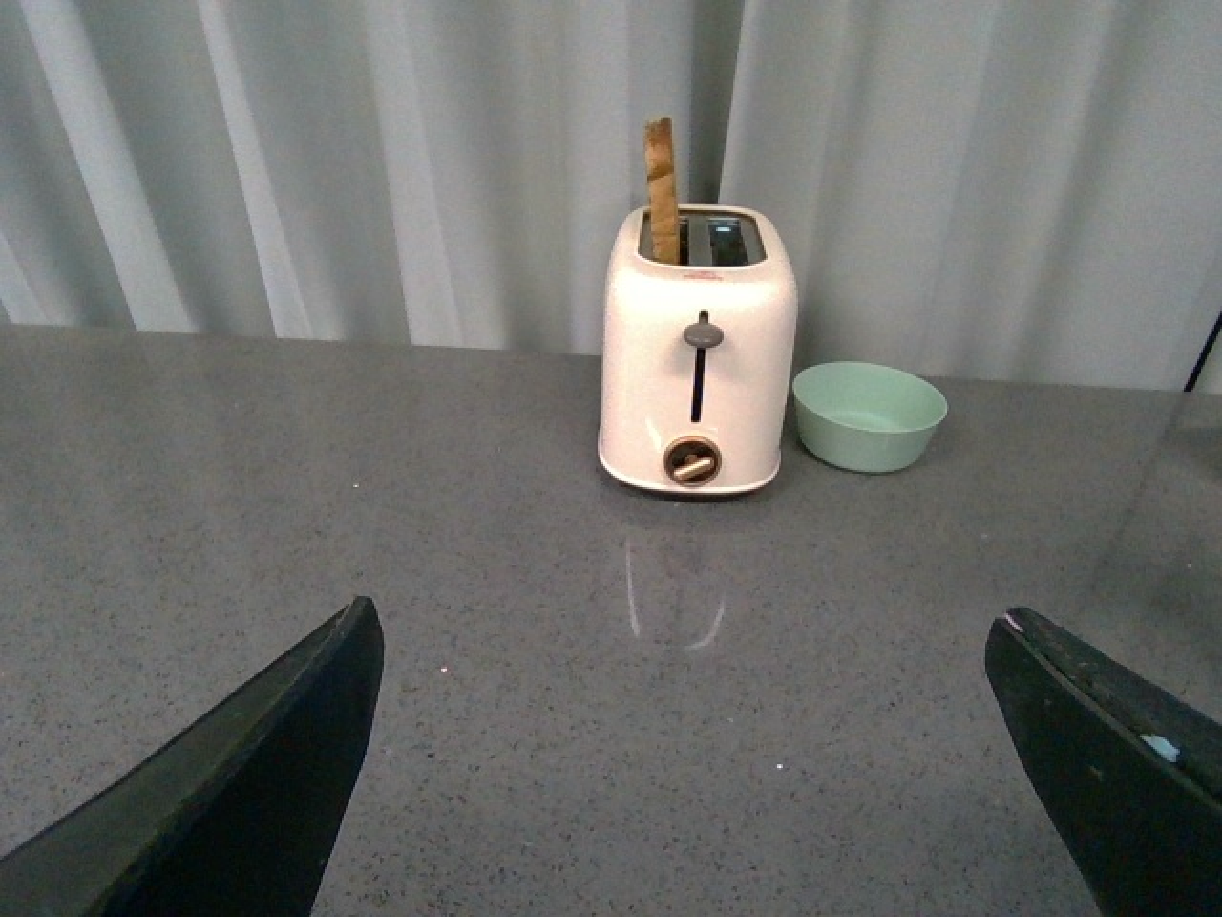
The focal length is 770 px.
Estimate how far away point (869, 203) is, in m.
0.674
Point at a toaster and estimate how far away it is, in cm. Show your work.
Pixel: (697, 329)
Edges: (604, 344), (791, 355)
Size in the image = sqrt((791 - 604)^2 + (355 - 344)^2) = 187 px
Real size ≈ 12.3 cm
Distance from the camera = focal length * real size / size in the image = 770 * 12.3 / 187 = 50.6 cm
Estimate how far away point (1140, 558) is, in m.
0.510
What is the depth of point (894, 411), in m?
0.646
